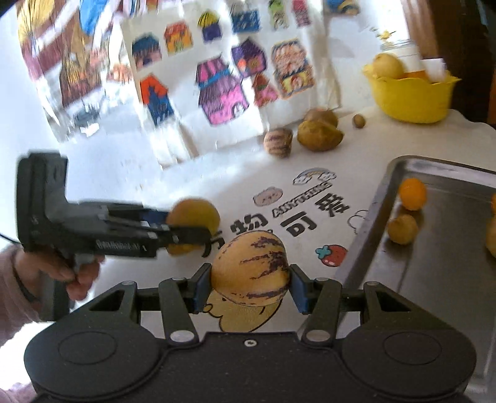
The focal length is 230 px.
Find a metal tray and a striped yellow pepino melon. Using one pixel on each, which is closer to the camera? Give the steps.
Metal tray: at (434, 262), depth: about 15.0 cm
Striped yellow pepino melon: at (250, 273), depth: about 11.6 cm
Depths: 11.6 < 15.0
Answer: striped yellow pepino melon
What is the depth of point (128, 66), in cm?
25.3
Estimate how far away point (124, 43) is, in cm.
22.8
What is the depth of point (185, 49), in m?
0.269
